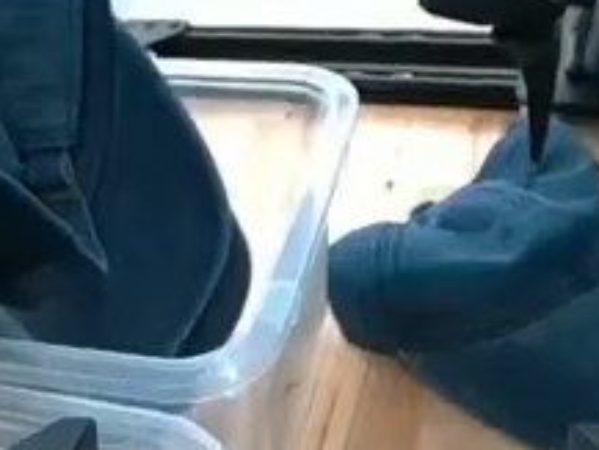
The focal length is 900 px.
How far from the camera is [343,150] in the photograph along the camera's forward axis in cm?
36.5

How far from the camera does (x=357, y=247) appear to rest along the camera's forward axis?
45.7 cm

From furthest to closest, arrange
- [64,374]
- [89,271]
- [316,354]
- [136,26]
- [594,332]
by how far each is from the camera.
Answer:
[136,26] > [316,354] > [594,332] > [89,271] > [64,374]

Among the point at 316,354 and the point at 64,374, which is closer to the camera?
the point at 64,374

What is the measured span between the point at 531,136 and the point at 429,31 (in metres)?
0.287

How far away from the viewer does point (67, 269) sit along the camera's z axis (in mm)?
351

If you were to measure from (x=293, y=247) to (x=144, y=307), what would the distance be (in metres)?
0.117

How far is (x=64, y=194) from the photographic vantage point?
38.6cm

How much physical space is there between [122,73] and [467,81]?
335mm

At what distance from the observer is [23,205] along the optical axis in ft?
1.027

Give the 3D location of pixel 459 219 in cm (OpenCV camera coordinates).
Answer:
(8.3, -0.2, 47.4)

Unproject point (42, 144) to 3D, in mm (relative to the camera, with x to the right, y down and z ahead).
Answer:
(-111, -34, 388)

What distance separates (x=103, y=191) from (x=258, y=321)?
0.464 feet

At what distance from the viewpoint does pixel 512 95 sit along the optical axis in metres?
0.644

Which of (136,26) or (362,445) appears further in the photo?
(136,26)

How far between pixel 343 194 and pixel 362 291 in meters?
0.155

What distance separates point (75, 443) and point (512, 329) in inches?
14.00

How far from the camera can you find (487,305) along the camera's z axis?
427mm

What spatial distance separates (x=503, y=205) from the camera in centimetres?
46.0

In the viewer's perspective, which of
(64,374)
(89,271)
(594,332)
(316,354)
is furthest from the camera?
(316,354)

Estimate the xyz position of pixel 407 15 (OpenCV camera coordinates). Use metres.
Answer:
(0.087, -0.170, 0.757)

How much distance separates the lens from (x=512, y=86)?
64.2 centimetres
